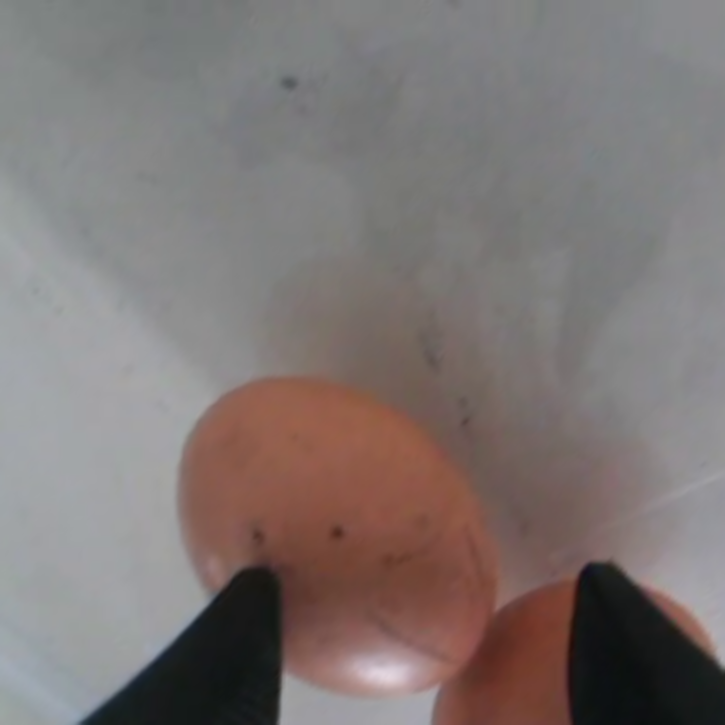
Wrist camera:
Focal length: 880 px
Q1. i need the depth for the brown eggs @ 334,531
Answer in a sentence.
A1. The brown eggs @ 334,531 have a depth from the camera of 11.7 cm.

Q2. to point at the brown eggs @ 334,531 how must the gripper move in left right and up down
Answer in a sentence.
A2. For a straight-on approach to the brown eggs @ 334,531, shift the end effector 1.2 cm to the left and 1.4 cm up.

